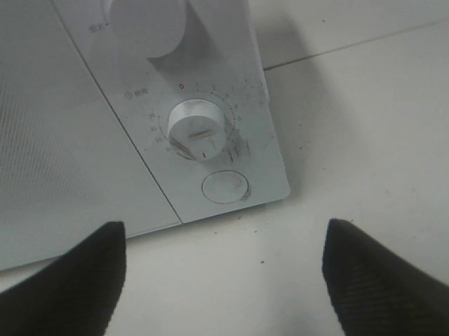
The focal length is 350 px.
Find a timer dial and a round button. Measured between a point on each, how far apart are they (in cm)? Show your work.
Timer dial: at (197, 129), depth ≈ 20.9 cm
Round button: at (226, 187), depth ≈ 26.5 cm
Offset across the image ≈ 4.4 cm
Depth offset = 26.5 - 20.9 = 5.6 cm
Total distance = √(offset across the image² + depth offset²) = √(4.4² + 5.6²) = 7.1 cm
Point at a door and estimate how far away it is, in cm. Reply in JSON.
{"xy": [56, 133], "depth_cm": 22.8}
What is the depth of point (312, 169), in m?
0.32
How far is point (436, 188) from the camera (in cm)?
26.7
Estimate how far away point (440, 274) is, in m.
0.22
